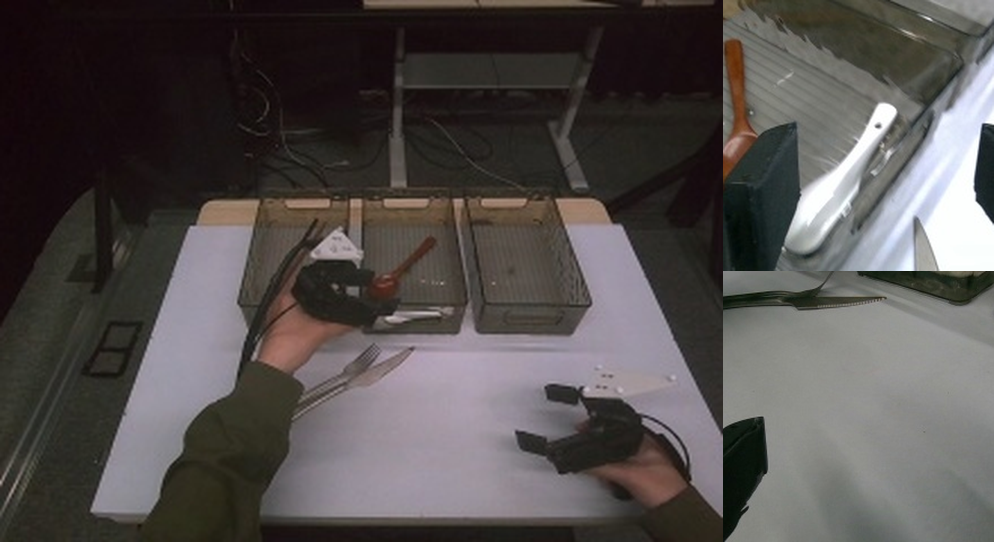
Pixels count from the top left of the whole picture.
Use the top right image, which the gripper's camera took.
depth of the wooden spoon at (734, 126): 23.4 centimeters
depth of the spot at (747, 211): 7.0 centimeters
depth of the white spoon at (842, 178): 21.2 centimeters
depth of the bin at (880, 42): 23.6 centimeters
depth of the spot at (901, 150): 16.5 centimeters
